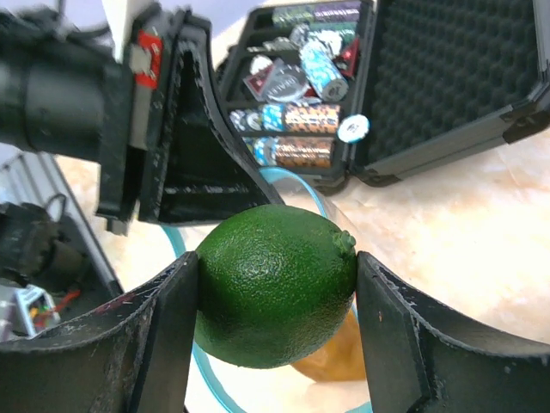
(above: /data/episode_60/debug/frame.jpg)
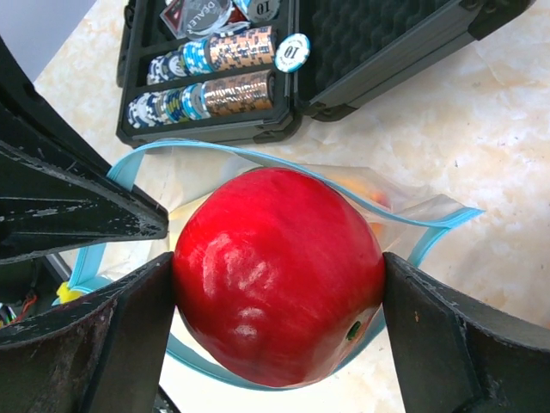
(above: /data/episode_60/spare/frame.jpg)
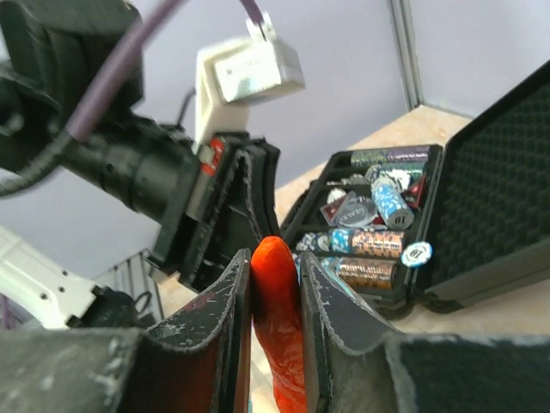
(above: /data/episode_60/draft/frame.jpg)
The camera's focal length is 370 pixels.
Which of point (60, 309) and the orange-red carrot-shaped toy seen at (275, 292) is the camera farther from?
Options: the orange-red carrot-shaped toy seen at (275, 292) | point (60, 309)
point (60, 309)
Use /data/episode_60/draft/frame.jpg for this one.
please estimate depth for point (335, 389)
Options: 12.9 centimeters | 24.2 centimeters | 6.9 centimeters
6.9 centimeters
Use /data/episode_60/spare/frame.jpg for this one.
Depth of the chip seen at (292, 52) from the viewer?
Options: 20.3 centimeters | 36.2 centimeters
36.2 centimeters
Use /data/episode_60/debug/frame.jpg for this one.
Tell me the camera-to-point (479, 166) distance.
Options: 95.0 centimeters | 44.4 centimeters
44.4 centimeters
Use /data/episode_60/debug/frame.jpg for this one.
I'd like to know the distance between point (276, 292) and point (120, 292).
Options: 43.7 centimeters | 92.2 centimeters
43.7 centimeters
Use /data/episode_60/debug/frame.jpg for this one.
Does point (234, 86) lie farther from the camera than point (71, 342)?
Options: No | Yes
Yes
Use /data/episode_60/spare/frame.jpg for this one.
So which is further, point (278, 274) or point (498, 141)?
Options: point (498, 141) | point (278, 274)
point (498, 141)
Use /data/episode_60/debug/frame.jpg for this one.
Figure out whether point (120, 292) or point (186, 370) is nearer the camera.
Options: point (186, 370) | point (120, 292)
point (186, 370)
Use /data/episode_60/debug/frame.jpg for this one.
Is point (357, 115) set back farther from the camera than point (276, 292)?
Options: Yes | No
Yes
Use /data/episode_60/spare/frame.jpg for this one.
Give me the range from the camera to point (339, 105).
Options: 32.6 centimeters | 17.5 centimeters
32.6 centimeters
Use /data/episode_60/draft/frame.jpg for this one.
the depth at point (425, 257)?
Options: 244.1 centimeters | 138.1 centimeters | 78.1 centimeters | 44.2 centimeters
44.2 centimeters
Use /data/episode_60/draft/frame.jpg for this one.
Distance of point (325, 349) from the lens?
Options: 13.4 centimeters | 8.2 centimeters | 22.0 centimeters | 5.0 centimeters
8.2 centimeters
